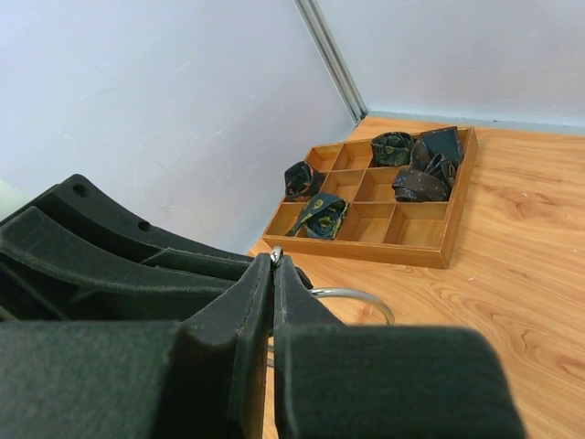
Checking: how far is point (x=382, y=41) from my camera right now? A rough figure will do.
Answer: The camera sees point (x=382, y=41) at a depth of 71 centimetres.
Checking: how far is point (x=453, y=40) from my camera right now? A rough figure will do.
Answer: The camera sees point (x=453, y=40) at a depth of 61 centimetres.
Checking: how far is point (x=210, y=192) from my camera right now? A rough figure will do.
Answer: The camera sees point (x=210, y=192) at a depth of 76 centimetres.
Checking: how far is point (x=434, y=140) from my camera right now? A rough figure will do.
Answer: The camera sees point (x=434, y=140) at a depth of 58 centimetres.
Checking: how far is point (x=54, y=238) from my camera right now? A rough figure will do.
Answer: The camera sees point (x=54, y=238) at a depth of 13 centimetres.
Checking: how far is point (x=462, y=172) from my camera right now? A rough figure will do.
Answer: The camera sees point (x=462, y=172) at a depth of 56 centimetres.
